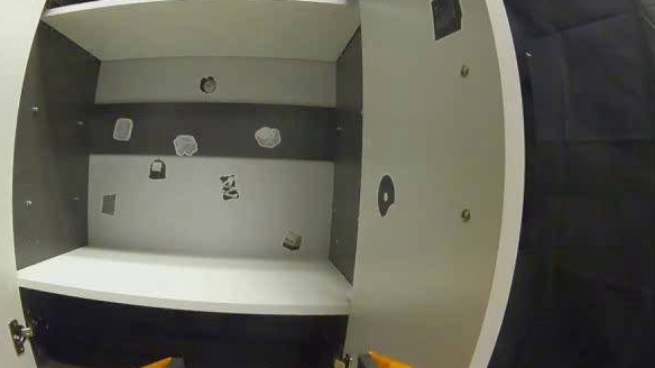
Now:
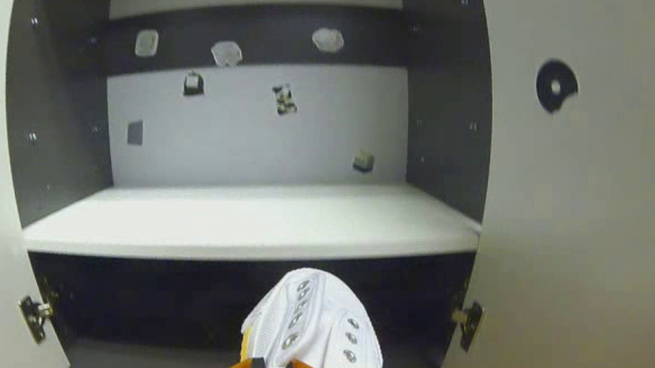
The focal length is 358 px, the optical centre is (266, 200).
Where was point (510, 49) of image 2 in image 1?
[371, 161]
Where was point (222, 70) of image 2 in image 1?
[181, 159]
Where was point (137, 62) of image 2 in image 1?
[114, 145]
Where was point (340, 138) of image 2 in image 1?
[273, 221]
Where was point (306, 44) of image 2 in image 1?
[250, 140]
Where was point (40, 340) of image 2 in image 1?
[20, 353]
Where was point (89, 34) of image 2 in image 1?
[77, 117]
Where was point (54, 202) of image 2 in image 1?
[41, 253]
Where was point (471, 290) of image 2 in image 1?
[345, 344]
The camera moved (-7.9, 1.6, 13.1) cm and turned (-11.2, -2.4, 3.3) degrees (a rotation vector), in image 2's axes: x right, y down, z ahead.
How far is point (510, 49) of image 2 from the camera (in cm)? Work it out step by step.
Match in image 1: (371, 161)
Lens distortion: too large to triangulate
Depth by eye ≈ 21.9 cm
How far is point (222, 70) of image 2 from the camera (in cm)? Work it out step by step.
Match in image 1: (181, 159)
Lens distortion: too large to triangulate
Depth by eye ≈ 52.4 cm
